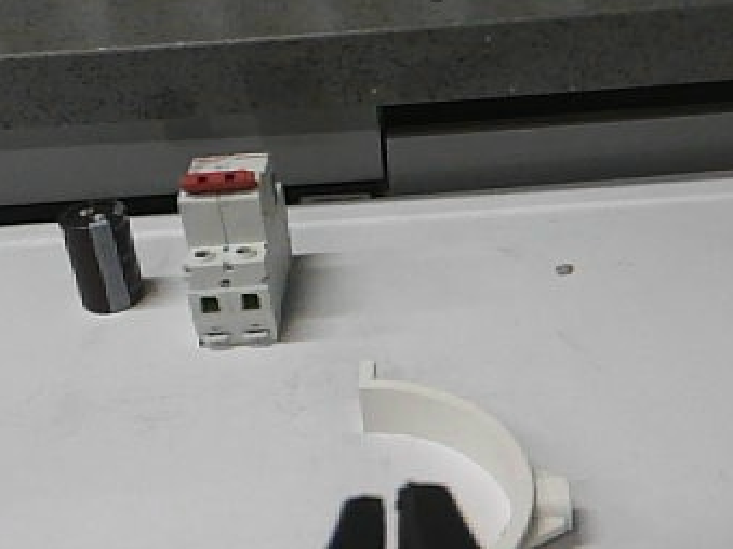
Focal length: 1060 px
[request] Compare point column 117, row 35 with point column 584, row 431: which one is closer to the camera?
A. point column 117, row 35 B. point column 584, row 431
[reply] B.
[request] What's the z-distance of point column 236, row 258 from the camera?
A. 44.7 centimeters B. 21.2 centimeters
[reply] A.
[request] Tell me if point column 42, row 530 is nearer to the camera than 57 centimeters.
A. No B. Yes
[reply] B.
[request] Which one is more distant from the lens: point column 375, row 290 or point column 338, row 452?
A. point column 375, row 290 B. point column 338, row 452
[reply] A.
